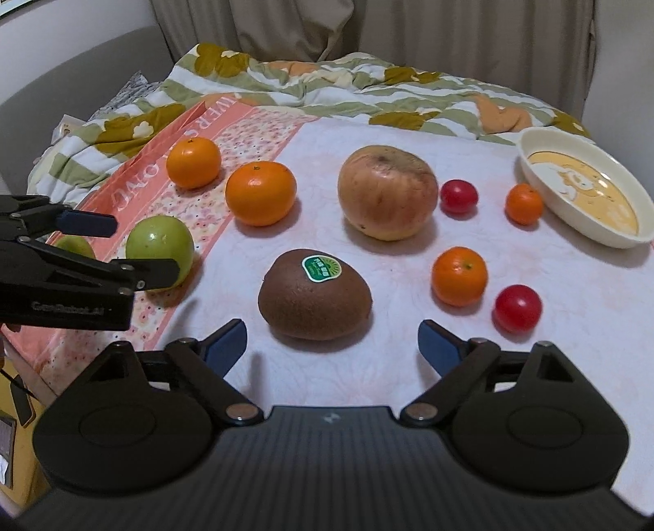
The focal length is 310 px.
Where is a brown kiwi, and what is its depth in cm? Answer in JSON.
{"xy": [298, 306], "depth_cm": 15.7}
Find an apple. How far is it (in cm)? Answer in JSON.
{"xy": [157, 237], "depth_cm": 18.2}
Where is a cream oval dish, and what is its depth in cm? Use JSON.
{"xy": [580, 181], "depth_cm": 26.5}
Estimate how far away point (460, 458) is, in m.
0.042
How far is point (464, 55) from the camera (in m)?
1.080
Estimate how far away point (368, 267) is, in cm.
21.1
